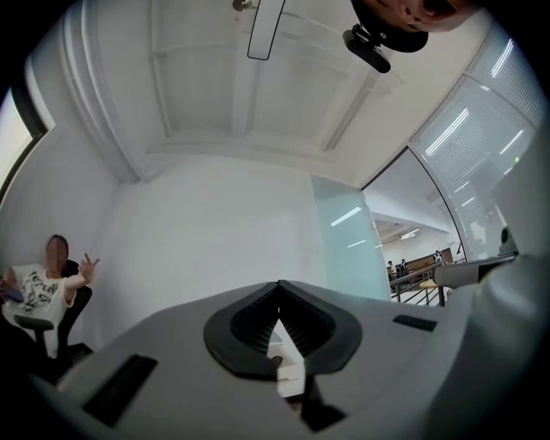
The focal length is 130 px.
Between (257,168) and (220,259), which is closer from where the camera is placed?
(220,259)

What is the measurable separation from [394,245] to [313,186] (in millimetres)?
8007

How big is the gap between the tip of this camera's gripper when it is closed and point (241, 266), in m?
0.97

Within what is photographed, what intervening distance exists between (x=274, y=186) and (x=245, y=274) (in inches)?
37.63

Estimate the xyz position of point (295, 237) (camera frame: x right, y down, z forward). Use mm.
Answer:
(184, 174, 1206)

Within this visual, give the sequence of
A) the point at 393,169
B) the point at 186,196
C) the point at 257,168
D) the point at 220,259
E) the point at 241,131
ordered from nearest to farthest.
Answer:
the point at 220,259 → the point at 186,196 → the point at 257,168 → the point at 241,131 → the point at 393,169

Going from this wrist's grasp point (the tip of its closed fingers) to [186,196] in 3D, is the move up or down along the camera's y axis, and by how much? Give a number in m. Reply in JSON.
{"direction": "up", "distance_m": 0.280}

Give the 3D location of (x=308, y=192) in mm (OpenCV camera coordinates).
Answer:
(385, -324, 1498)

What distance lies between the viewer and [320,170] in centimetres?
210.7

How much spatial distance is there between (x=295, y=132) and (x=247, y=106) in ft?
3.18

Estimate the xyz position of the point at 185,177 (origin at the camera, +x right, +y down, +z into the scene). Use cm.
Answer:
(-98.3, -45.5, 120.9)

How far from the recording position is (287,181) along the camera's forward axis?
1.49 metres

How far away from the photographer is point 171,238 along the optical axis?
3.052 ft

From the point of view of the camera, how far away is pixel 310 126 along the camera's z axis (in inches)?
78.75

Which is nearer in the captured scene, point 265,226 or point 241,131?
point 265,226

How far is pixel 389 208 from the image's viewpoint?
2.19m

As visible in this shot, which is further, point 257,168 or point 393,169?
point 393,169

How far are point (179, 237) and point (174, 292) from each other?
450 mm

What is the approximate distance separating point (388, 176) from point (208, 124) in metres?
3.97

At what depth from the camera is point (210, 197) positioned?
3.879ft

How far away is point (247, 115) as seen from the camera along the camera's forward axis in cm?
163.9

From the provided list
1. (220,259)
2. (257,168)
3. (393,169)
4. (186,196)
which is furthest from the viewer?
(393,169)

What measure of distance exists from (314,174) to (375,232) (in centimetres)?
109.4

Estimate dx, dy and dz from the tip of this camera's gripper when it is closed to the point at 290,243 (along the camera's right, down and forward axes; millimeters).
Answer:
(131, 171, 1060)

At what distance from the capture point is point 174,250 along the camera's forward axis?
0.90 meters

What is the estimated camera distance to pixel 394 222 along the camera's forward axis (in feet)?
7.53

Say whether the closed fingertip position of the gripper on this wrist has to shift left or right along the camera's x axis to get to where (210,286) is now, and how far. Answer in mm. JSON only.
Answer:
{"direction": "left", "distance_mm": 501}
